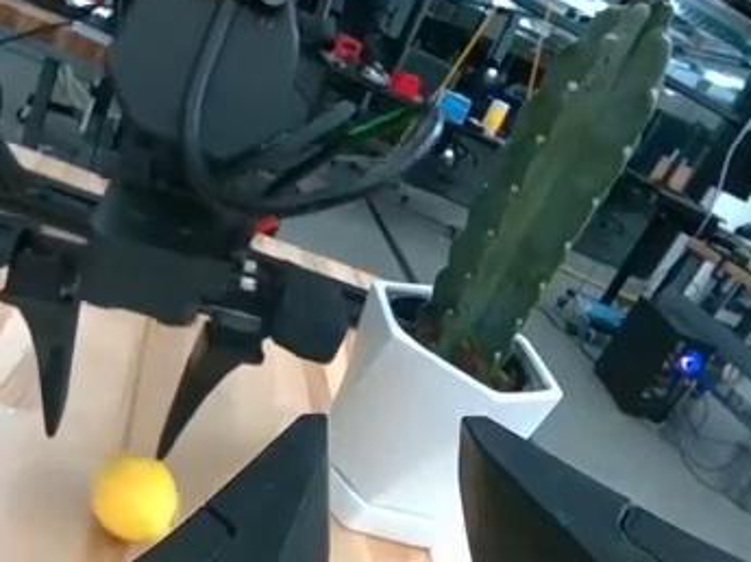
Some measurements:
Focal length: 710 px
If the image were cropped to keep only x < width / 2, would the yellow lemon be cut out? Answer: No
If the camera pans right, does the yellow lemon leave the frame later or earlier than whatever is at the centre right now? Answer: Earlier
